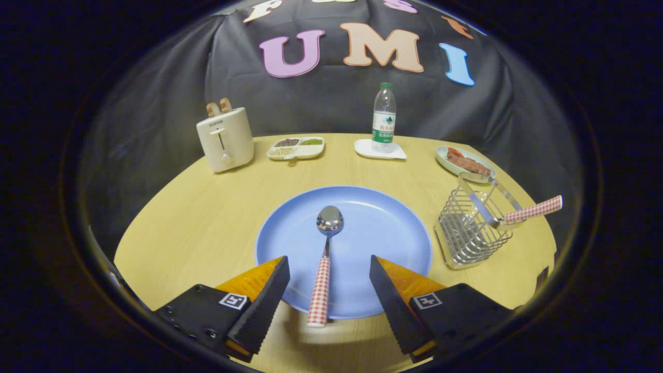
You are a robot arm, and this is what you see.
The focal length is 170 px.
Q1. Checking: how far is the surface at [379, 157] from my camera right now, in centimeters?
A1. Looks like 42.7 cm.

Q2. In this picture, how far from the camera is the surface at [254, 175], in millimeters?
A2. I'd estimate 368 mm.

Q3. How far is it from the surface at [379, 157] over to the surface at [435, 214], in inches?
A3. My estimate is 9.2 in.

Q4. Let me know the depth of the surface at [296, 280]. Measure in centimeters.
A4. The surface at [296, 280] sits about 16.6 cm away.

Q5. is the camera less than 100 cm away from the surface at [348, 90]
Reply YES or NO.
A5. YES

